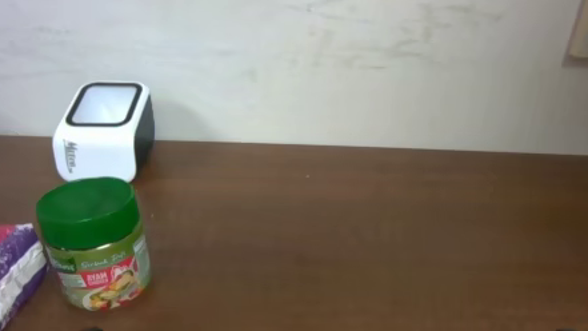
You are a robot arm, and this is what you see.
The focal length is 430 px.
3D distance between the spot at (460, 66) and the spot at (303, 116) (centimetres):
22
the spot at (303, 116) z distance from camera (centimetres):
62
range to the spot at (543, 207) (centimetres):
48
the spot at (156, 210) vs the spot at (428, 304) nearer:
spot at (428, 304)
